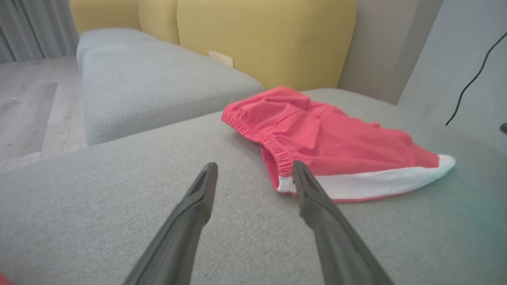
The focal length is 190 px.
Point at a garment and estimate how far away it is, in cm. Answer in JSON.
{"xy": [368, 164], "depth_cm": 20.9}
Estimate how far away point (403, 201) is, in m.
0.22
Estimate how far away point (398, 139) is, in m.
0.28
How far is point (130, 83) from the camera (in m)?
0.55
